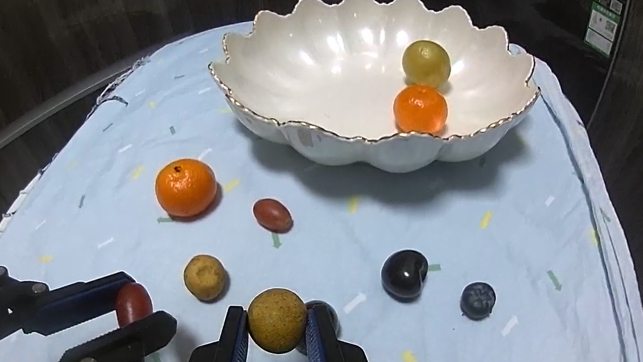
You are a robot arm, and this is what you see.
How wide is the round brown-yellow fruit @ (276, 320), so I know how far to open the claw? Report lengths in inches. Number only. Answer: 0.7
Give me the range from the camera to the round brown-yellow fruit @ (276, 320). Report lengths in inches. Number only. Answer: 4.4
